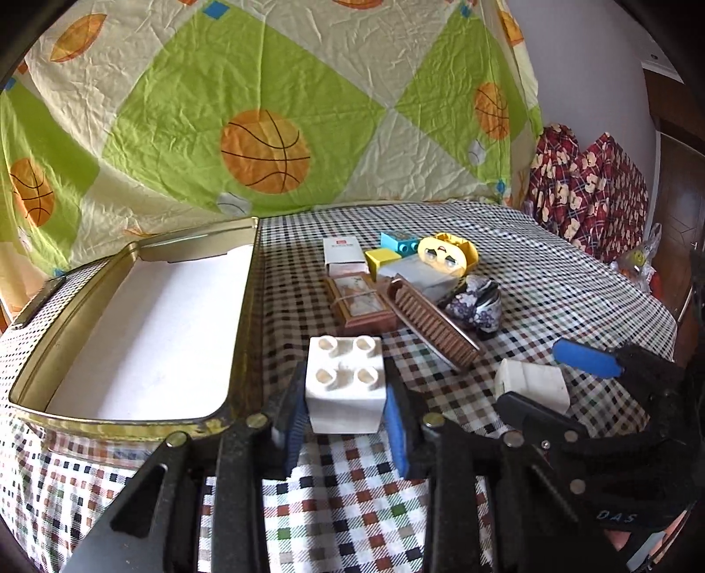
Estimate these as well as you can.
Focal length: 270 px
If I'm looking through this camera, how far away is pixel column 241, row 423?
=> 2.9 in.
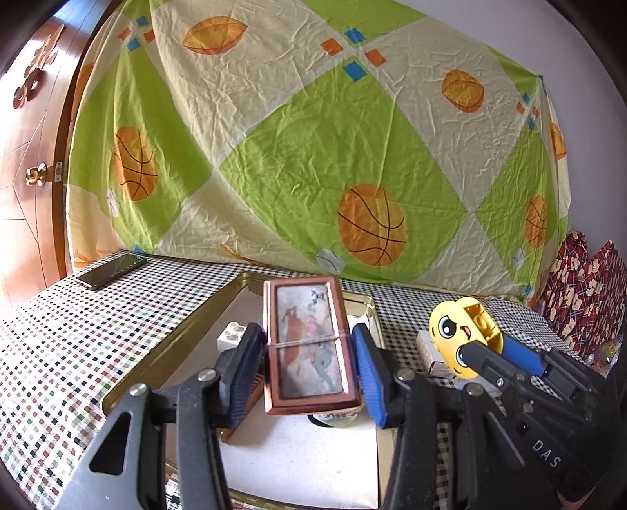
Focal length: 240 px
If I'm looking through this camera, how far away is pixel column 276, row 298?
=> 4.8 in.
